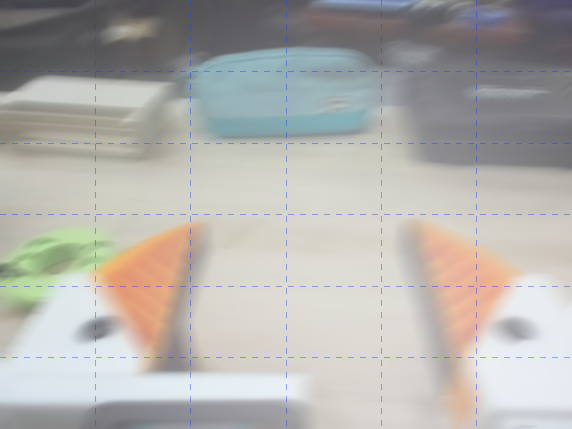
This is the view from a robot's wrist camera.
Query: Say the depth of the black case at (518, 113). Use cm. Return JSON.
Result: {"value_cm": 47.7}
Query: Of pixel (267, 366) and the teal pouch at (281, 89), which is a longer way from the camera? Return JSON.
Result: {"value": "teal pouch at (281, 89)"}
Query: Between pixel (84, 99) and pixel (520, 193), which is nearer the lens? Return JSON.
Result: {"value": "pixel (520, 193)"}
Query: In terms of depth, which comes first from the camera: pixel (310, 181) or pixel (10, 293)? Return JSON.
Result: {"value": "pixel (10, 293)"}
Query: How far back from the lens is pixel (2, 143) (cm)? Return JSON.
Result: {"value_cm": 54.1}
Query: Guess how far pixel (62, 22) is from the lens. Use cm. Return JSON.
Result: {"value_cm": 107.4}
